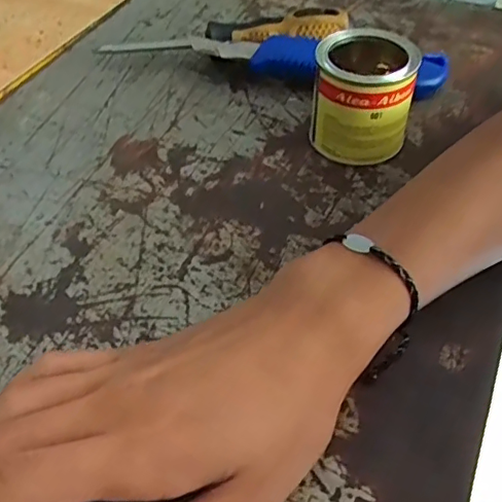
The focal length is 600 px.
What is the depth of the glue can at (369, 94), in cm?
35.2
